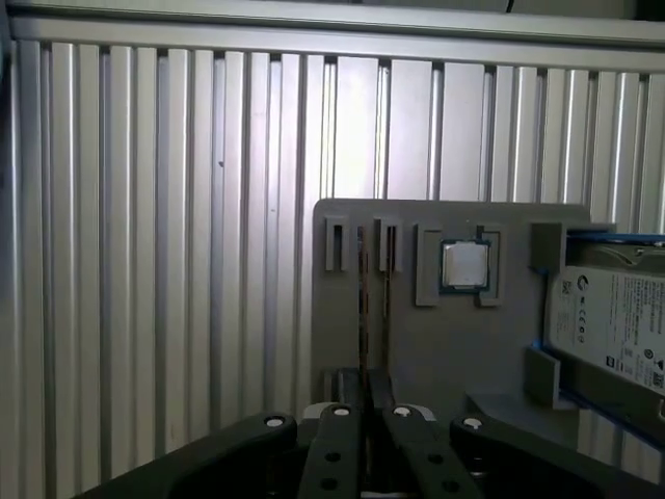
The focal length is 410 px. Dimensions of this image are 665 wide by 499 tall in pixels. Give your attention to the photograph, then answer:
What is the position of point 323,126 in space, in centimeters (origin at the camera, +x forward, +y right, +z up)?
(29.5, -0.7, 9.2)

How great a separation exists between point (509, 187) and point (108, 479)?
0.37 metres

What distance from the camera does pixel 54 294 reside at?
292 millimetres

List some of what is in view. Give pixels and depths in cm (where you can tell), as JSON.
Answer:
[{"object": "blue bracket", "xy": [620, 238], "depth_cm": 23.1}, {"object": "flat grey slotted fixture tray", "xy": [436, 344], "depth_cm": 30.0}, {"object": "ram", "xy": [363, 301]}, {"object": "ribbed aluminium table", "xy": [157, 261], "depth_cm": 29.4}, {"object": "small square silver processor chip", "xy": [464, 265], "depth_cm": 28.6}]

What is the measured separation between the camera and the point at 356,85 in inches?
11.58

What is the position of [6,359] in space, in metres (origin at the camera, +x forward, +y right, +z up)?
(0.293, -0.236, -0.076)

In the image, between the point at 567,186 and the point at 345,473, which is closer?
the point at 345,473

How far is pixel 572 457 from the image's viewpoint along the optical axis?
0.09 metres

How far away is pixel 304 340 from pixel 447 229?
0.429 feet

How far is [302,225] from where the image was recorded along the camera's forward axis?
297mm

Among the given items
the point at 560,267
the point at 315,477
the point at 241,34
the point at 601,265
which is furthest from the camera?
the point at 241,34

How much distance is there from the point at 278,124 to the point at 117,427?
0.25 meters

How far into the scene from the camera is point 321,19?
287 millimetres

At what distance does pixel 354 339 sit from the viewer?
296mm

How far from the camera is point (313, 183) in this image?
29.7 centimetres

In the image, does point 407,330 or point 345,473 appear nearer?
point 345,473

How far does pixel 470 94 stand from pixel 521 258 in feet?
0.41

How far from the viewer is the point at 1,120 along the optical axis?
280 mm
